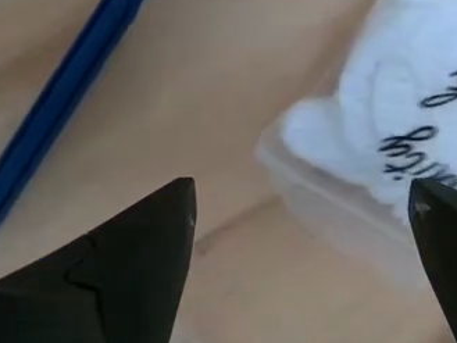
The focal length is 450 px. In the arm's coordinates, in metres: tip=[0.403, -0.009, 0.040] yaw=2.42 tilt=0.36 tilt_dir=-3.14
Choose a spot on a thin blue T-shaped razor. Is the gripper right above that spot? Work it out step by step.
Thin blue T-shaped razor: pixel (88, 64)
Going straight down, the gripper lands at: (259, 165)
Error right in the image ≈ -0.052 m
Error up in the image ≈ 0.033 m
Image right, in the arm's axes = (cos(yaw), sin(yaw)) = (cos(2.42), sin(2.42)) = (-0.751, 0.661)
Image up, in the arm's axes = (-sin(yaw), cos(yaw)) = (-0.661, -0.751)
Move = error right × image right + error up × image up = -0.052 × (-0.751, 0.661) + 0.033 × (-0.661, -0.751) = (0.017, -0.059) m
Goal = tip + move = (0.403, -0.009) + (0.017, -0.059) = (0.420, -0.068) m
Length of the move = √(0.017² + (-0.059)²) = 0.061 m
Lined up (within 0.02 m)? 0.061 ≥ 0.02, so no
